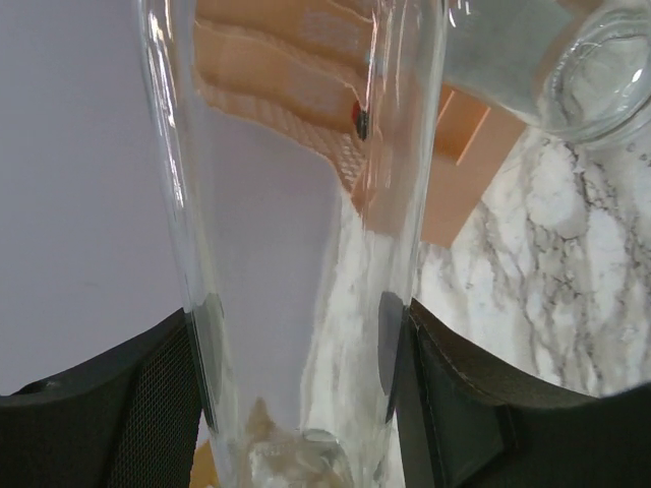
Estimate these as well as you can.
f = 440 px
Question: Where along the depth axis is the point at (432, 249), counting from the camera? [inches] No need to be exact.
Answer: 18 in

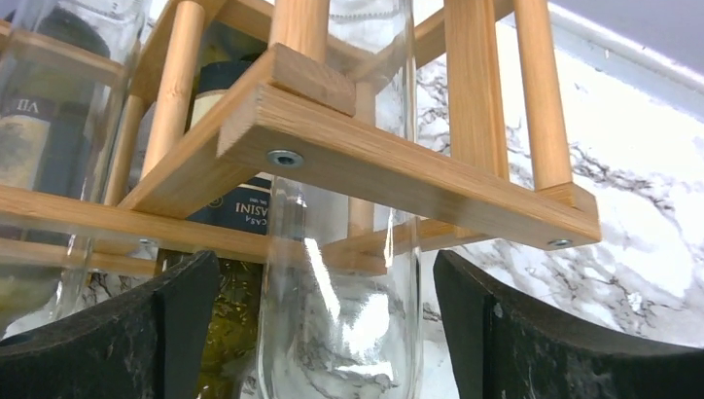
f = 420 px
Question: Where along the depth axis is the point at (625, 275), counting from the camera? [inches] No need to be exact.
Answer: 11 in

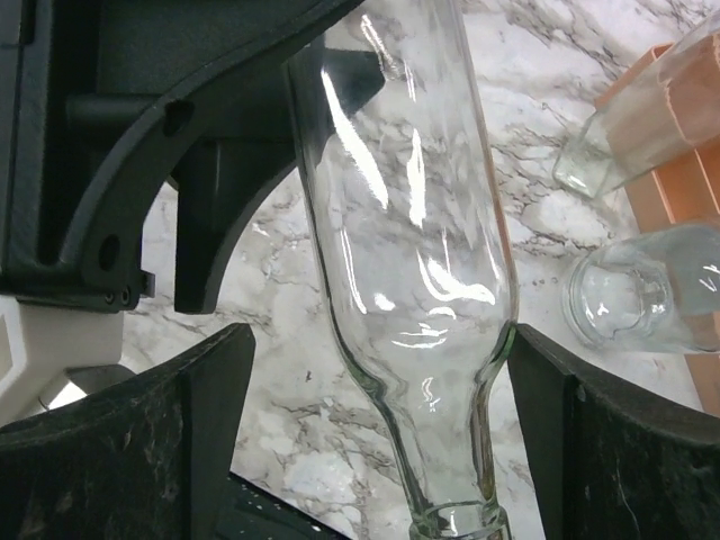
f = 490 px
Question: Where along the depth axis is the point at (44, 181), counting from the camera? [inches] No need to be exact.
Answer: 4 in

